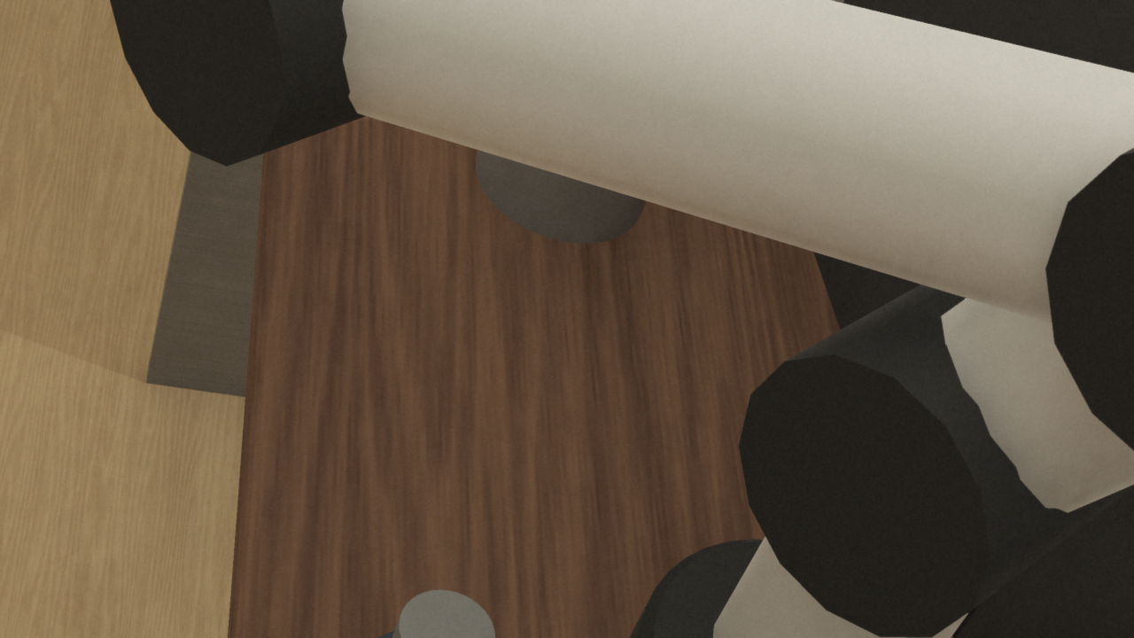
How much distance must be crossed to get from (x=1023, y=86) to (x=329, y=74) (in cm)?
22.2

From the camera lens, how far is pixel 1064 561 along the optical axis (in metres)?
0.775

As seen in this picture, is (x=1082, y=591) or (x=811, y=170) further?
(x=1082, y=591)

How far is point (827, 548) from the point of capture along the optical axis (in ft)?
2.033

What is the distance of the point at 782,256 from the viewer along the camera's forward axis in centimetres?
94.4

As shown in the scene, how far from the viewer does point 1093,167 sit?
1.688ft

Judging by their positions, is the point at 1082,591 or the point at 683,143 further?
the point at 1082,591

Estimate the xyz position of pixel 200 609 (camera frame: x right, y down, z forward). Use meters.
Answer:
(-0.288, 0.228, 1.537)

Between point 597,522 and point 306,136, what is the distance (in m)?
0.229

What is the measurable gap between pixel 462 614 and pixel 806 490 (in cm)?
11.5

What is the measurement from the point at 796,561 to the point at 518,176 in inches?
12.25

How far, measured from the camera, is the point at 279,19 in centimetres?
60.5

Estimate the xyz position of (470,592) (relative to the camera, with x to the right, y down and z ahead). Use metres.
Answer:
(-0.037, 0.105, 0.753)

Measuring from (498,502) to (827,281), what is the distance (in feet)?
0.759

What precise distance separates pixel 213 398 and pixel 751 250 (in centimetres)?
85.0

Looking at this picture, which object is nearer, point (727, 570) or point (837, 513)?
point (837, 513)

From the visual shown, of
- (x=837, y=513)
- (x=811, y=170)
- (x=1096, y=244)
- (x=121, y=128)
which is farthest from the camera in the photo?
(x=121, y=128)

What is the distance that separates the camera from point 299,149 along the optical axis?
900 millimetres

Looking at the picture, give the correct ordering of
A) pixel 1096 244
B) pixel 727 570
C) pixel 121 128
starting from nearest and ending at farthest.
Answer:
1. pixel 1096 244
2. pixel 727 570
3. pixel 121 128

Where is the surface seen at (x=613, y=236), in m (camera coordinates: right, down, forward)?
(0.022, -0.039, 0.917)

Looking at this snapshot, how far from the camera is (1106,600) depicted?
80.2cm

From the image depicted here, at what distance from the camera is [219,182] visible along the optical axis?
151.8 centimetres

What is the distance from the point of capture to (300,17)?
0.611 metres
